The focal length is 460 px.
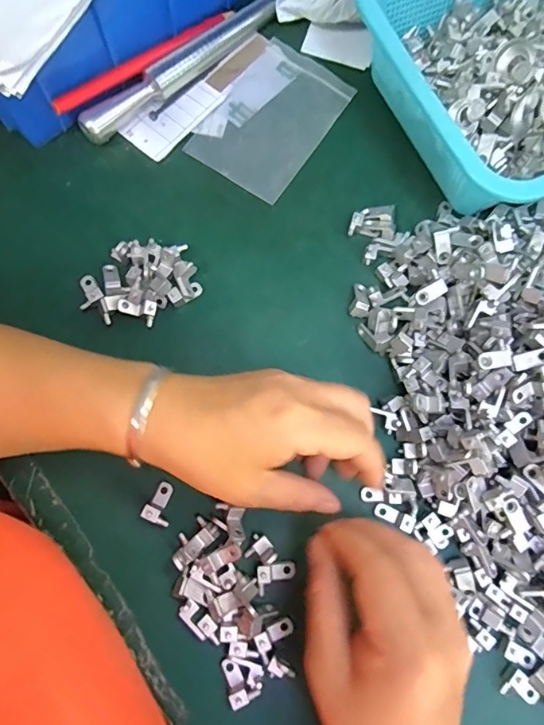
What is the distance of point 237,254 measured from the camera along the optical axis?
32.1 centimetres

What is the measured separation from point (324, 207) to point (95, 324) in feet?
0.595

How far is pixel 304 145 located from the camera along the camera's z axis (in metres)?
0.342

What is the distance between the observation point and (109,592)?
0.891 ft

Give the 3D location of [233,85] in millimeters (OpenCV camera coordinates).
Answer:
(-30, -212, 351)

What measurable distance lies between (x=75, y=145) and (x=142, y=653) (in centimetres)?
34.1

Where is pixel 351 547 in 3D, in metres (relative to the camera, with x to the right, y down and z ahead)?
(0.039, 0.091, 0.226)

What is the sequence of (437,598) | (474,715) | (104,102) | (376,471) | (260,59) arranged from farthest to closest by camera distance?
(260,59), (104,102), (474,715), (376,471), (437,598)

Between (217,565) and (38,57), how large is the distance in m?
0.295

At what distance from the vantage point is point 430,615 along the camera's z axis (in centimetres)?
20.0

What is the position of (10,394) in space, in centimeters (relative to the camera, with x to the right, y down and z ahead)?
(-13.3, 1.6, 23.4)

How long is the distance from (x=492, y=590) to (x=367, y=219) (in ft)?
0.827

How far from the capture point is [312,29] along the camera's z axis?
36.3 centimetres

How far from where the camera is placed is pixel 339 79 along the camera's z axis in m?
0.359

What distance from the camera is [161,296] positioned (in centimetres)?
30.5

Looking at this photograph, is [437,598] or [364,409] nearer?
[437,598]

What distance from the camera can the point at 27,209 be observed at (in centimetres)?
32.2

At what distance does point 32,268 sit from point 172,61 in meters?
0.180

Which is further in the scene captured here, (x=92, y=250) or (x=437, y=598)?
(x=92, y=250)

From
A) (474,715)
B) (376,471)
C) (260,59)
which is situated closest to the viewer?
(376,471)

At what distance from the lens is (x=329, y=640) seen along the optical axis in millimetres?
213

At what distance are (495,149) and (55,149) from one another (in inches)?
12.11

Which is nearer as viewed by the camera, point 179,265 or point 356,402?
point 356,402
